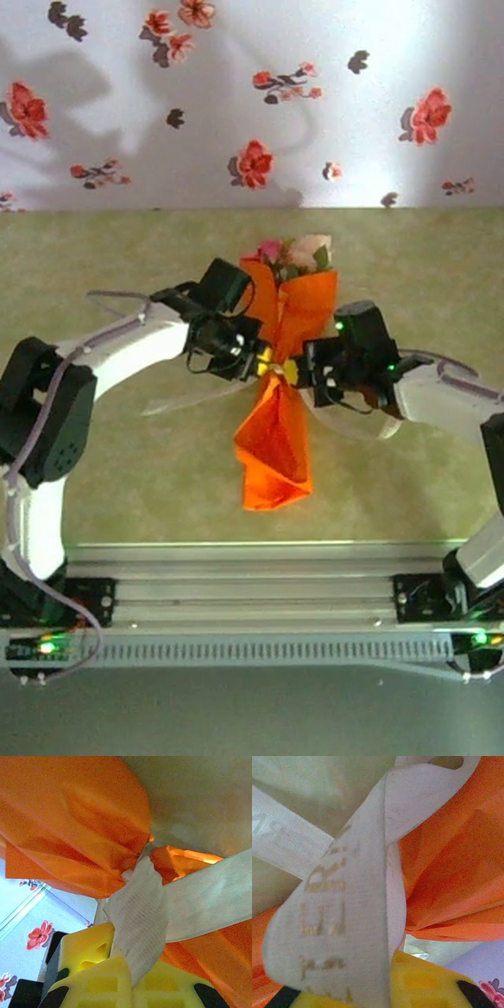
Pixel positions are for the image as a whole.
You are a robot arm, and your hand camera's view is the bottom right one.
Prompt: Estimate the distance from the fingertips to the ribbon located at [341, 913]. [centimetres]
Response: roughly 4.5 cm

